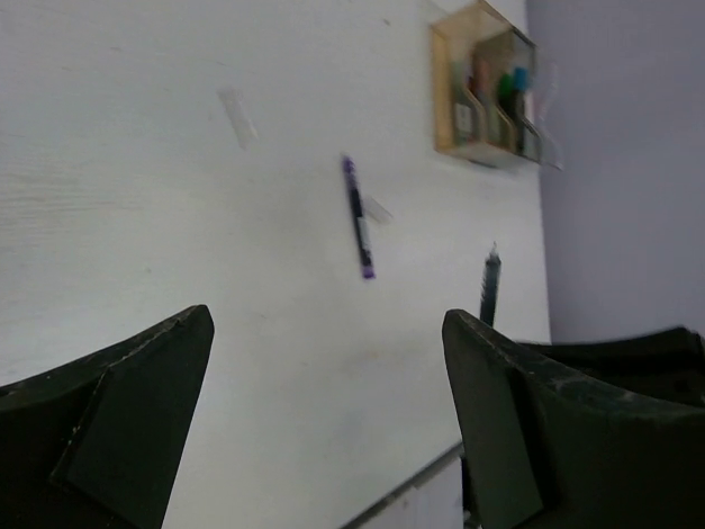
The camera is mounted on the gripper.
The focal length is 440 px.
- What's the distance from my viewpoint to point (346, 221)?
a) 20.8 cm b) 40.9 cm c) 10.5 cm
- b
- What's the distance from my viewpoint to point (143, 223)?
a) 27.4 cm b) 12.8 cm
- a
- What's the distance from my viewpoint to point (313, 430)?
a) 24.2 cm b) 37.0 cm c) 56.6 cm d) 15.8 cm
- b
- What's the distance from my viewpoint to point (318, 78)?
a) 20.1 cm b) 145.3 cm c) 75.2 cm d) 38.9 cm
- d
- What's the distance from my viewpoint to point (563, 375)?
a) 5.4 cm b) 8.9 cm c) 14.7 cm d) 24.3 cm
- b
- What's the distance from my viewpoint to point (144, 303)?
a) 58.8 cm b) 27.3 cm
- b
